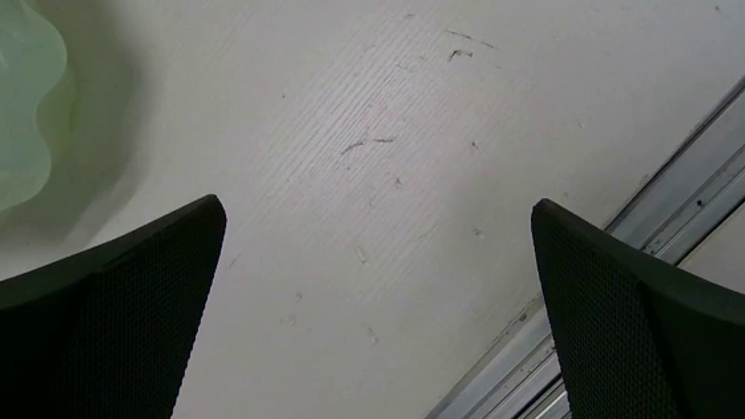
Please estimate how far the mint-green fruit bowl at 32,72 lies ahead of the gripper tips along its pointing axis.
around 169 mm
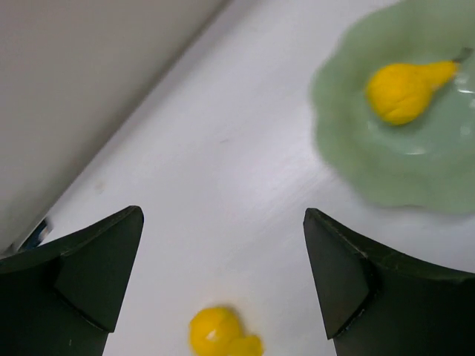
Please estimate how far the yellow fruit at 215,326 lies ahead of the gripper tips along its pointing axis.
around 11 mm
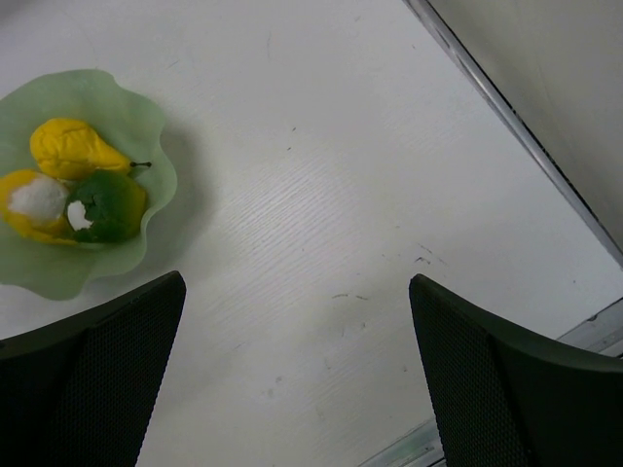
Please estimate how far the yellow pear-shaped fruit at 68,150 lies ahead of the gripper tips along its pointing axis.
around 216 mm
